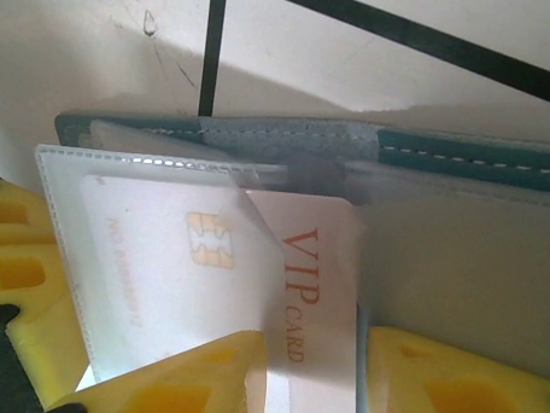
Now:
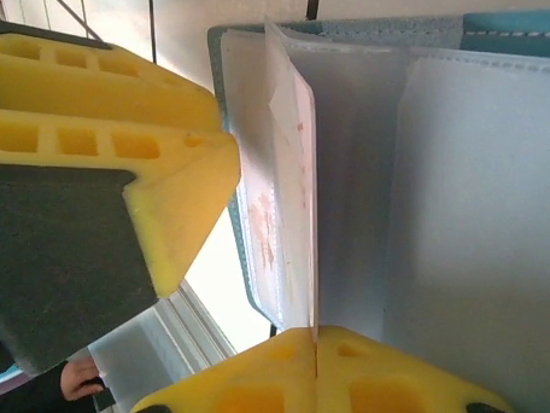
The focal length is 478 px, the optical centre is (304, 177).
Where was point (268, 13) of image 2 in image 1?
[146, 106]
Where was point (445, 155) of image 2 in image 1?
[382, 285]
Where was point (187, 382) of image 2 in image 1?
on the gripper
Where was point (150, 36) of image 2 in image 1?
out of view
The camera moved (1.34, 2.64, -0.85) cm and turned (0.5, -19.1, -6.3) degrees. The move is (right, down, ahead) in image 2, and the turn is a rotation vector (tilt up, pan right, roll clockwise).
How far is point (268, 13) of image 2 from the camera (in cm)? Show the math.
Same point in image 1: (146, 106)
Lens distortion: small
Corrected for the turn = (146, 106) rotated by (-0.5, 19.1, 6.3) degrees = (318, 106)
Parallax in y = 106 - 13 = 93 px
Pixels from centre = 106 - 177 = -71 px
Depth = (focal length * move down - pixels from centre * move ahead) / parallax = (478 * 2.64 - (-71) * (-0.85)) / 93 = (1261.92 - 60.35) / 93 = 1201.57 / 93 = 12.9 cm
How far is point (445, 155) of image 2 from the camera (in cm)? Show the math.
Same point in image 1: (382, 285)
Lens distortion: small
Corrected for the turn = (382, 285) rotated by (-0.5, 19.1, 6.3) degrees = (547, 321)
Parallax in y = 321 - 155 = 166 px
Pixels from centre = 321 - 177 = 144 px
Depth = (focal length * move down - pixels from centre * move ahead) / parallax = (478 * 2.64 - 144 * (-0.85)) / 166 = (1261.92 - (-122.4)) / 166 = 1384.32 / 166 = 8.3 cm
